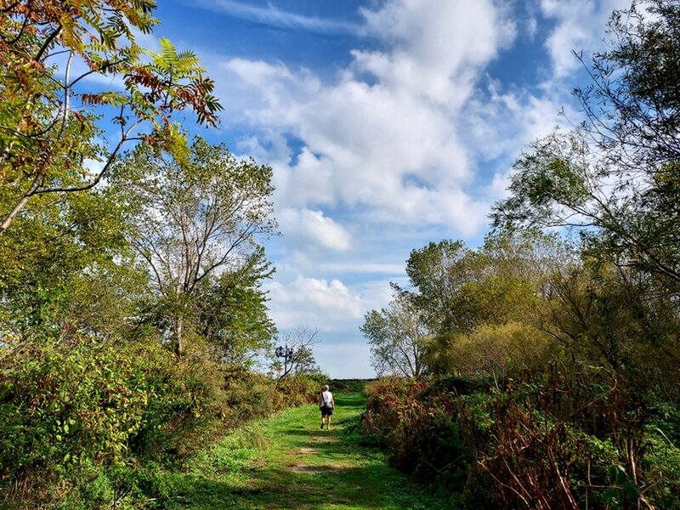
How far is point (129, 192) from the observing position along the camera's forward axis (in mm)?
19125

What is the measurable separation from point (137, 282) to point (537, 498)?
19.6m

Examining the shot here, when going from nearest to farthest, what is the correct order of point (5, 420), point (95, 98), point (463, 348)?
point (95, 98)
point (5, 420)
point (463, 348)

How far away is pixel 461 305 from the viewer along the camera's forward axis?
2825 centimetres

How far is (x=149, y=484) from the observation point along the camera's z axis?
6.83m

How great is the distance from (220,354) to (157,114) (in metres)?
14.4

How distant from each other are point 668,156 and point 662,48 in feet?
7.61

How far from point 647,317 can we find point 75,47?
13.3 metres

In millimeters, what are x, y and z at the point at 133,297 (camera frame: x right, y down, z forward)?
(-9964, 2026, 19281)

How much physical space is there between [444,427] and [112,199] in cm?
1401

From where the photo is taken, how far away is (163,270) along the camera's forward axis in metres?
19.8

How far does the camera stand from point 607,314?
38.6 feet

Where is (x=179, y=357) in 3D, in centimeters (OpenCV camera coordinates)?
(-437, 279, 1092)

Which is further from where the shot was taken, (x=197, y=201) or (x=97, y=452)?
(x=197, y=201)

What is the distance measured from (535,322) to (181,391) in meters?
15.5

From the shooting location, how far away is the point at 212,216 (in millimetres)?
20250

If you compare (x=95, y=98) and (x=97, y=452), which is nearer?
(x=95, y=98)

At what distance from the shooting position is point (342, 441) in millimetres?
13555

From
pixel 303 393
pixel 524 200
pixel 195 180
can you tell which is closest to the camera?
pixel 524 200

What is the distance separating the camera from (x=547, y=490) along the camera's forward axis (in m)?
4.02

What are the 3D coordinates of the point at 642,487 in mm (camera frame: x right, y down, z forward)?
(1589, 1222, 2105)

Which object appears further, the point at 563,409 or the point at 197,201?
the point at 197,201

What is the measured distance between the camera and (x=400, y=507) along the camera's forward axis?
6770 millimetres
